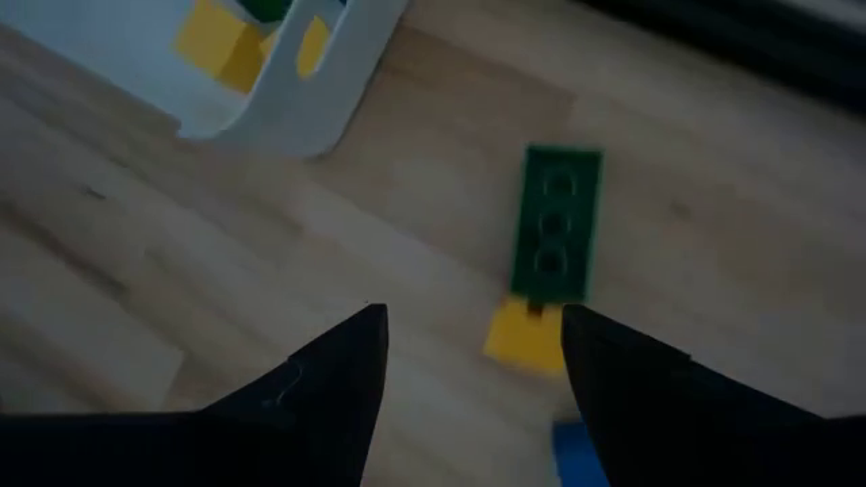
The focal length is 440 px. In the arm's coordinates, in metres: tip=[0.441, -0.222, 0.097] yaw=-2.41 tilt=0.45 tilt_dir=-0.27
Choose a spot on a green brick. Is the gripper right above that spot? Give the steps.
Green brick: pixel (555, 240)
Going straight down, the gripper lands at: (507, 294)
Error right in the image ≈ 0.019 m
Error up in the image ≈ 0.022 m
Image right, in the arm's axes = (cos(yaw), sin(yaw)) = (cos(-2.41), sin(-2.41)) = (-0.744, -0.668)
Image up, in the arm's axes = (-sin(yaw), cos(yaw)) = (0.668, -0.744)
Move = error right * image right + error up * image up = 0.019 * (-0.744, -0.668) + 0.022 * (0.668, -0.744) = (0.001, -0.029) m
Target = tip + move = (0.441, -0.222) + (0.001, -0.029) = (0.442, -0.251) m
Distance to move = sqrt(0.001^2 + (-0.029)^2) = 0.029 m
Lined up (within 0.02 m)? 0.029 >= 0.02, so no
